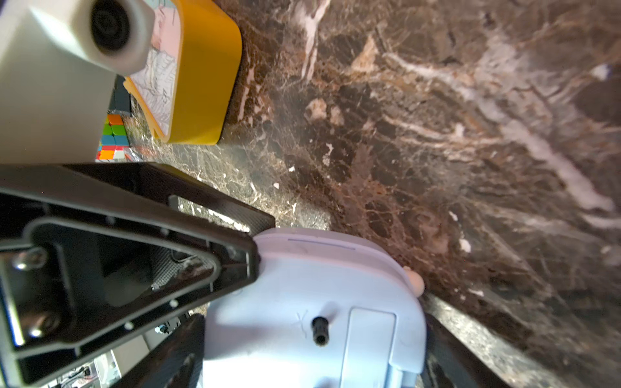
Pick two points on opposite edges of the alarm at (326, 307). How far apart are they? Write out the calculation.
Physical span ≈ 7.7 cm
Opposite edges: (208, 307), (421, 307)
Apparent span = 421 − 208 = 213 px
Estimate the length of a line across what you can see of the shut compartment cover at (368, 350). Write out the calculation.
Physical span ≈ 1.6 cm
Opposite edges: (345, 347), (390, 354)
Apparent span = √((390 − 345)² + (354 − 347)²) = 46 px
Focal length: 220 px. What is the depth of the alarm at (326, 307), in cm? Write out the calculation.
Distance = focal length × physical span ÷ apparent span = 220 × 7.7 ÷ 213 = 8.0 cm
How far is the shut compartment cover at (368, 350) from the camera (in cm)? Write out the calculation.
Distance = focal length × physical span ÷ apparent span = 220 × 1.6 ÷ 46 = 7.7 cm
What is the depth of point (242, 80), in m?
0.169
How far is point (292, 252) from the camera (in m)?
0.081
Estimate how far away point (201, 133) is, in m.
0.186
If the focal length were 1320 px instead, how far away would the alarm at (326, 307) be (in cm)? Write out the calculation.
Distance = focal length × physical span ÷ apparent span = 1320 × 7.7 ÷ 213 = 47.7 cm
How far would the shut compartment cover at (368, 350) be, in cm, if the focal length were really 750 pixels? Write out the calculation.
Distance = focal length × physical span ÷ apparent span = 750 × 1.6 ÷ 46 = 26.1 cm
